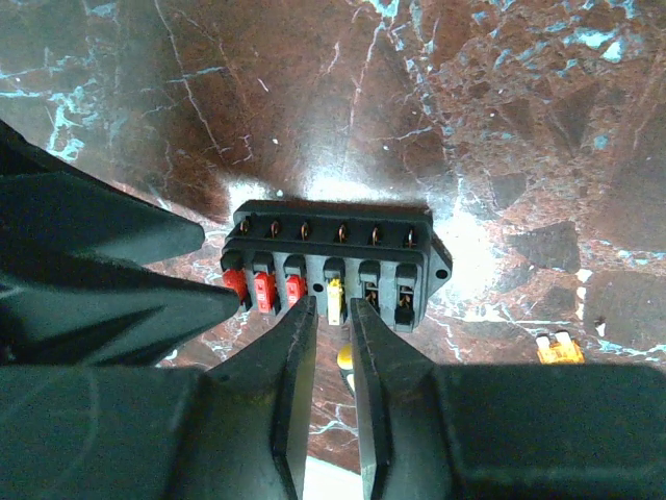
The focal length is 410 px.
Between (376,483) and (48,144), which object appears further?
(48,144)

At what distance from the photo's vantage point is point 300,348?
0.307 ft

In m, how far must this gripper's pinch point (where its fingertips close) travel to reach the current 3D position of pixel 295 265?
0.03

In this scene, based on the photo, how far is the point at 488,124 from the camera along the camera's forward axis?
6.05 inches

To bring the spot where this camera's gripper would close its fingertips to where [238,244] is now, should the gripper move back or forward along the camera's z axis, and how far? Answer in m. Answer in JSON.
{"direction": "forward", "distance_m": 0.034}

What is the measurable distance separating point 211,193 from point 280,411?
0.16 metres

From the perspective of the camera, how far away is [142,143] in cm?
19.7

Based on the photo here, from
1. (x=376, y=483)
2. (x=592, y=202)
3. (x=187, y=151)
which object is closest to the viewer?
(x=376, y=483)

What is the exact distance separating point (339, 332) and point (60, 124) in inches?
7.08

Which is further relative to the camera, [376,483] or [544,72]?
[544,72]

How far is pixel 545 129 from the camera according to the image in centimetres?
15.0

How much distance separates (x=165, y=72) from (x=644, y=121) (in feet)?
0.61

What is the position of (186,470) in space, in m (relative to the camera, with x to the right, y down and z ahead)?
(-0.012, 0.018, 0.034)

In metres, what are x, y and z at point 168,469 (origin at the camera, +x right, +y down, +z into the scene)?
(-0.013, 0.016, 0.030)

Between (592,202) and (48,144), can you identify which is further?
(48,144)

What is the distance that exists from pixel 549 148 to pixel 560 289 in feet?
0.21

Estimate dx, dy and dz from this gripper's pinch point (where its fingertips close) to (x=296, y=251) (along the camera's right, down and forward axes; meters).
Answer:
(-0.011, -0.019, 0.026)

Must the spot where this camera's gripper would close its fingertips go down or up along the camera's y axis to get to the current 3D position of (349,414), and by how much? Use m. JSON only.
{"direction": "down", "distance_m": 0.086}

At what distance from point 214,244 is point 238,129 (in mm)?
66

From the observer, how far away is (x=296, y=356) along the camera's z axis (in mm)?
88

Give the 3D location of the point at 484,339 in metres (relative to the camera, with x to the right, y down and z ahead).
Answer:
(0.075, 0.043, 0.206)

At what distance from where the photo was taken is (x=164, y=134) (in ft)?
0.63

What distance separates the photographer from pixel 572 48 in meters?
0.14

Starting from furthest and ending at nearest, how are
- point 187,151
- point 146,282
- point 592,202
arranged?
point 187,151 → point 592,202 → point 146,282

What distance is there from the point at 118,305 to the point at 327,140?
10.2cm

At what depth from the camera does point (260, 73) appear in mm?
165

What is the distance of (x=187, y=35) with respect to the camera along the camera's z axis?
0.539 feet
